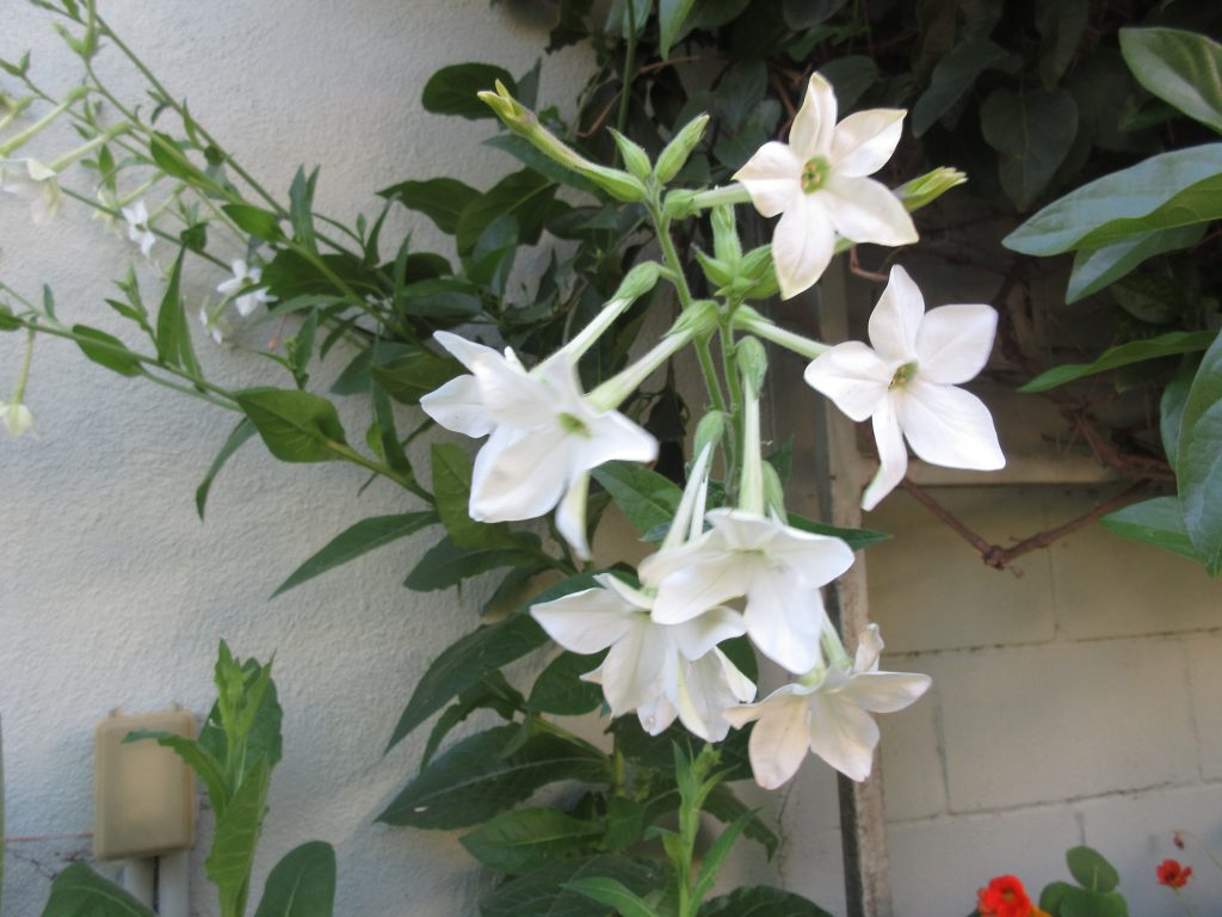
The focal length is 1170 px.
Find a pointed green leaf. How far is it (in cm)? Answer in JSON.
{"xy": [1124, 358], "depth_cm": 37.1}
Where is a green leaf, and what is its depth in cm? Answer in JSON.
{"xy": [491, 776], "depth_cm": 51.7}
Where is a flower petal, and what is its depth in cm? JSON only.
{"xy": [886, 456], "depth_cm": 28.0}
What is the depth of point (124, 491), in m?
0.55
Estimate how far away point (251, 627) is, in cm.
55.8
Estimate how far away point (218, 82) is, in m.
0.60
